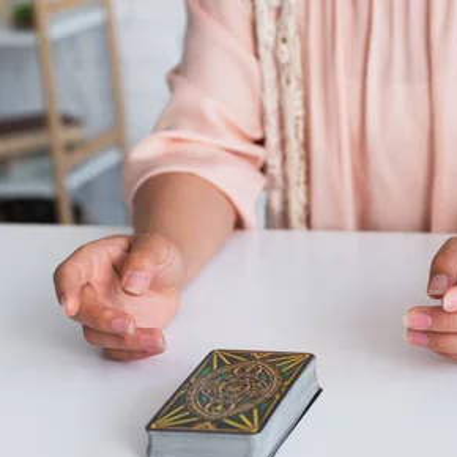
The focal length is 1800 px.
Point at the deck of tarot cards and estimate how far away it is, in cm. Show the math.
Position in the image: (234, 410)
Opposite edges: (148, 453), (314, 369)
Apparent span = sqrt((314 - 148)^2 + (453 - 369)^2) = 186 px
Physical span ≈ 10.5 cm
Depth = focal length * physical span / apparent span = 1800 * 10.5 / 186 = 101.6 cm
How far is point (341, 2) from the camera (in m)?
1.311
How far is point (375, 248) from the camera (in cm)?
124.4
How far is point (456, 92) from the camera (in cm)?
131.1
